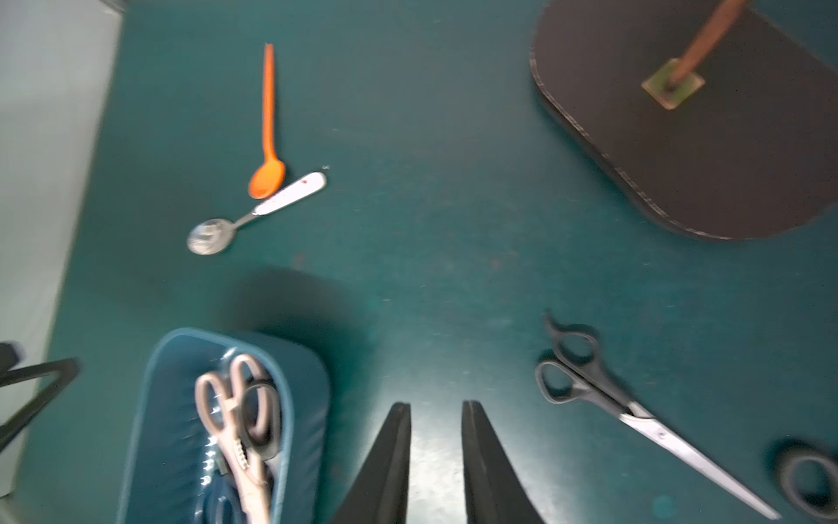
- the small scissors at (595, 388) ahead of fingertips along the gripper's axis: 0.09 m
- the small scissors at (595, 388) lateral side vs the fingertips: right
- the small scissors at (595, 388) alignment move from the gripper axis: right: 0.12 m; down: 0.08 m
